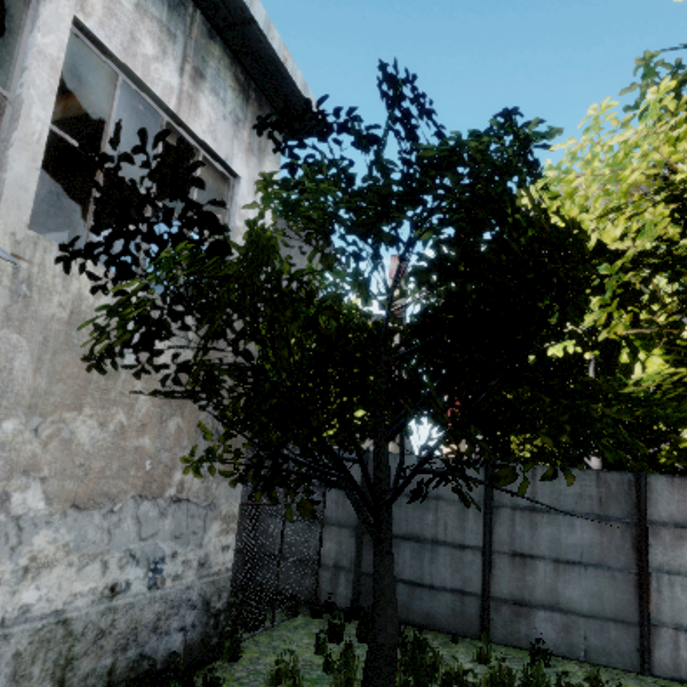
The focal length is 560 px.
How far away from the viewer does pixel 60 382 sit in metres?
6.05

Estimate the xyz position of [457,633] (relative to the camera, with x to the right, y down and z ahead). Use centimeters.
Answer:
(239, 621, 1203)

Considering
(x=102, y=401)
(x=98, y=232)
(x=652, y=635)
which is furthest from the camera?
(x=652, y=635)

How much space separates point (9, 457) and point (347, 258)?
403cm

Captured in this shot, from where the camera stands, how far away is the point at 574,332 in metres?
4.54

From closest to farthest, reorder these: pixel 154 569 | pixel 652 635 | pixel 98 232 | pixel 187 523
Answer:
1. pixel 98 232
2. pixel 154 569
3. pixel 187 523
4. pixel 652 635

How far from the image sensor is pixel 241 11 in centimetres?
857

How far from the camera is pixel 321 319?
10317 mm

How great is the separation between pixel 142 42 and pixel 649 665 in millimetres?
13539

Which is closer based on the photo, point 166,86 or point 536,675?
point 166,86

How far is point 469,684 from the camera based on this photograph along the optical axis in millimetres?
8342

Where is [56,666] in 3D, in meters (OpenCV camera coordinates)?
(-3.21, 3.60, 5.99)

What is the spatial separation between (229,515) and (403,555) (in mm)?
5118

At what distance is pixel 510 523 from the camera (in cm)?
1210

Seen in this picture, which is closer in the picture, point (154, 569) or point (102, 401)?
point (102, 401)

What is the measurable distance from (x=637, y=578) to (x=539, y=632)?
86.3 inches

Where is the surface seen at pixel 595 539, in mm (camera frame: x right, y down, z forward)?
(5019, 3953, 11510)

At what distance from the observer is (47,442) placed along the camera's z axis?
19.3 ft

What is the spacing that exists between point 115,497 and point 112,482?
0.72ft

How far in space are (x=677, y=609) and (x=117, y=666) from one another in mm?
10026

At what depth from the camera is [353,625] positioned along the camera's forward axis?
11964 millimetres

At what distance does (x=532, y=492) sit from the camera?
12072mm

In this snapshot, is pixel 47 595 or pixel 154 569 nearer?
pixel 47 595
